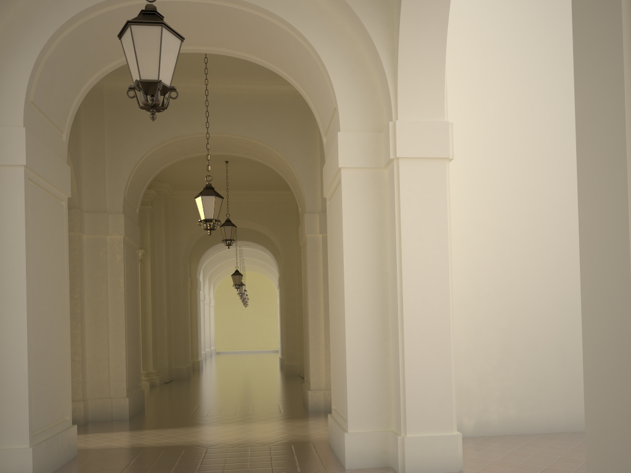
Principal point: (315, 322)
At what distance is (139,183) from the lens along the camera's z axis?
11347 millimetres

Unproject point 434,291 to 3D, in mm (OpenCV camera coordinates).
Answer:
(1356, -359, 6135)

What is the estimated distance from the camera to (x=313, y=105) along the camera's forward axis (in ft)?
25.0

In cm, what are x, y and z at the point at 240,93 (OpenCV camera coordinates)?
(-150, -460, 1081)

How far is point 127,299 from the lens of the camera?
35.4 feet

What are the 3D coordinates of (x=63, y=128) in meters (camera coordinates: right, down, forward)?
(-3.38, -2.60, 7.22)

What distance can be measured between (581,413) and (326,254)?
539 cm

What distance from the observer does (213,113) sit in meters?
10.8

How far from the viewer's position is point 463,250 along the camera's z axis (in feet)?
26.4

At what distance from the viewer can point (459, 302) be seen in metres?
8.03

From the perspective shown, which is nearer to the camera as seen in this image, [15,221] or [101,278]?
[15,221]

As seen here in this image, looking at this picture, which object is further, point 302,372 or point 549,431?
point 302,372

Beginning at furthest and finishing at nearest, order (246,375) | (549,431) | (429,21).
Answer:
(246,375) > (549,431) > (429,21)

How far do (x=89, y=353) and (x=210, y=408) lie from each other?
9.15ft

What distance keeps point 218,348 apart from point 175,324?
26737mm

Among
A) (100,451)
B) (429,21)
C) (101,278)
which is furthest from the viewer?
(101,278)

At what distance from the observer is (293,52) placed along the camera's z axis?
22.9 ft

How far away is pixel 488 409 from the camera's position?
8.05m

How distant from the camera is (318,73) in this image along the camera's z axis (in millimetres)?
6791

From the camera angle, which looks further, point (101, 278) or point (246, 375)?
point (246, 375)

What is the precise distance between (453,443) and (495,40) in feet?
20.0

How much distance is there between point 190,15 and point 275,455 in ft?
18.8

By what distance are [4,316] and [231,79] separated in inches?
268
